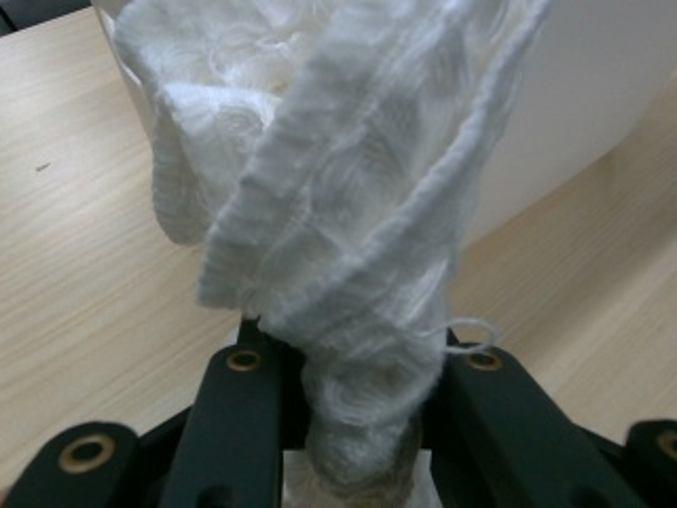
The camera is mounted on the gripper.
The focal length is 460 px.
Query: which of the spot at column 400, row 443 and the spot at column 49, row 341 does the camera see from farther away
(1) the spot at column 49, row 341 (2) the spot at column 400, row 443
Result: 1
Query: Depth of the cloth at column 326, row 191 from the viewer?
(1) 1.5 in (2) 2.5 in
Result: 2
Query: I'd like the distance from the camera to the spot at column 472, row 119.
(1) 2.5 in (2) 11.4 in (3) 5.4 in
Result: 1
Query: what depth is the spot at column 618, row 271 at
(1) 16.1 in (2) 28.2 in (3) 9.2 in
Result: 3
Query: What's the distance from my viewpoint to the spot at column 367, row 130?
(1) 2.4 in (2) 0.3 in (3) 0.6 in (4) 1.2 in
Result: 1
